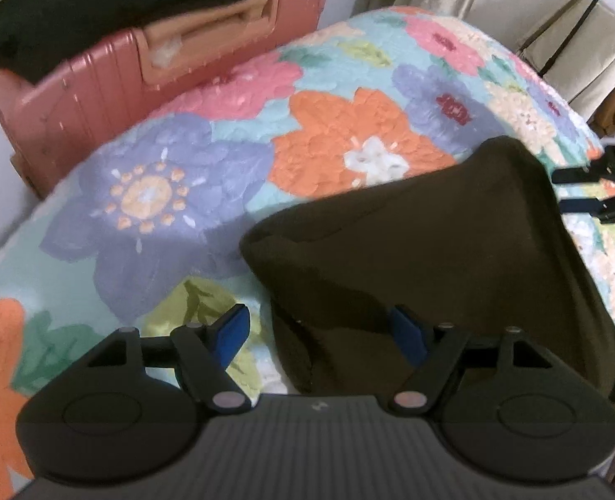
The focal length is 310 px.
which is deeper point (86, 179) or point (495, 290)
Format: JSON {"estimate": "point (495, 290)"}
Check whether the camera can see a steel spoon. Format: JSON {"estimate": false}
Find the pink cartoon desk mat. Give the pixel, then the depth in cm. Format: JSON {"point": null, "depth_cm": null}
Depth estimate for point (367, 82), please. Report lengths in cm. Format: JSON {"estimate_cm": 27.2}
